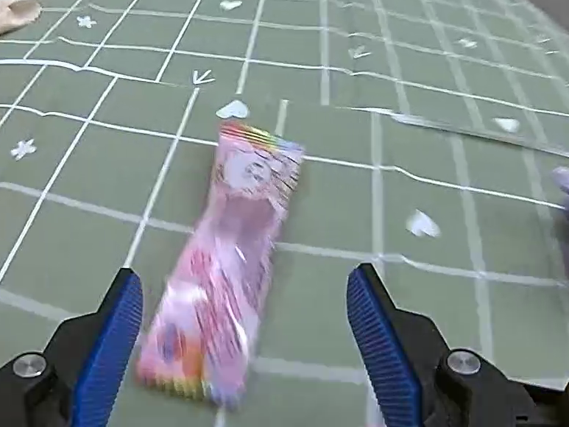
Ignore everything else; how wide is the flat pink wrapper in cm?
3.4 cm
Which is nearest the camera out of the tablecloth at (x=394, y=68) and the flat pink wrapper?
The flat pink wrapper
